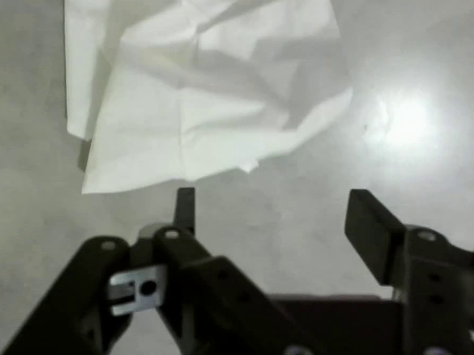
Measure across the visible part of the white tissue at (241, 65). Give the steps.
Physical size ≈ 21.3 cm
Edges: (67, 83), (342, 56)
Size in the image = √((342 − 67)² + (83 − 56)²) = 276 px
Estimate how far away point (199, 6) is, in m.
0.255
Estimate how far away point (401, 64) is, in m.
0.276
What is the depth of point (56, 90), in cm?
33.9
